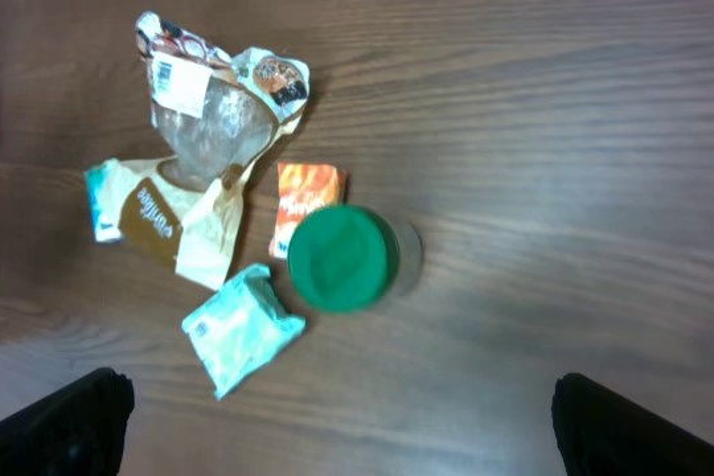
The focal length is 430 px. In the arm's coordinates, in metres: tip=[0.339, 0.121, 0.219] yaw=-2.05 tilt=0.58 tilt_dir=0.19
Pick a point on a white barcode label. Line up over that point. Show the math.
White barcode label: pixel (181, 77)
Going straight down, the gripper lands at: (471, 289)
Gap right in the picture: about -0.212 m
Gap up in the picture: about 0.163 m
Picture right, in the arm's axes = (cos(yaw), sin(yaw)) = (cos(-2.05), sin(-2.05)) = (-0.461, -0.887)
Picture up, in the arm's axes = (-sin(yaw), cos(yaw)) = (0.887, -0.461)
Move = gap right * picture right + gap up * picture up = -0.212 * (-0.461, -0.887) + 0.163 * (0.887, -0.461) = (0.242, 0.113) m
Goal = tip + move = (0.339, 0.121) + (0.242, 0.113) = (0.581, 0.234) m
Distance to move = sqrt(0.242^2 + 0.113^2) = 0.267 m
Lined up to begin with (within 0.02 m)? 0.267 >= 0.02, so no
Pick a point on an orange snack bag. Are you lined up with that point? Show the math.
Orange snack bag: pixel (310, 183)
Going straight down, the gripper lands at: (471, 289)
Gap right in the picture: about -0.115 m
Gap up in the picture: about 0.079 m
Picture right, in the arm's axes = (cos(yaw), sin(yaw)) = (cos(-2.05), sin(-2.05)) = (-0.461, -0.887)
Picture up, in the arm's axes = (-sin(yaw), cos(yaw)) = (0.887, -0.461)
Move = gap right * picture right + gap up * picture up = -0.115 * (-0.461, -0.887) + 0.079 * (0.887, -0.461) = (0.123, 0.066) m
Goal = tip + move = (0.339, 0.121) + (0.123, 0.066) = (0.462, 0.187) m
Distance to move = sqrt(0.123^2 + 0.066^2) = 0.140 m
Lined up (within 0.02 m)? 0.140 >= 0.02, so no
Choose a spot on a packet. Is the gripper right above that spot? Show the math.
Packet: pixel (239, 328)
Going straight down, the gripper lands at: (471, 289)
Gap right in the picture: about -0.186 m
Gap up in the picture: about -0.039 m
Picture right, in the arm's axes = (cos(yaw), sin(yaw)) = (cos(-2.05), sin(-2.05)) = (-0.461, -0.887)
Picture up, in the arm's axes = (-sin(yaw), cos(yaw)) = (0.887, -0.461)
Move = gap right * picture right + gap up * picture up = -0.186 * (-0.461, -0.887) + (-0.039) * (0.887, -0.461) = (0.051, 0.183) m
Goal = tip + move = (0.339, 0.121) + (0.051, 0.183) = (0.390, 0.304) m
Distance to move = sqrt(0.051^2 + 0.183^2) = 0.190 m
Lined up (within 0.02 m)? 0.190 >= 0.02, so no
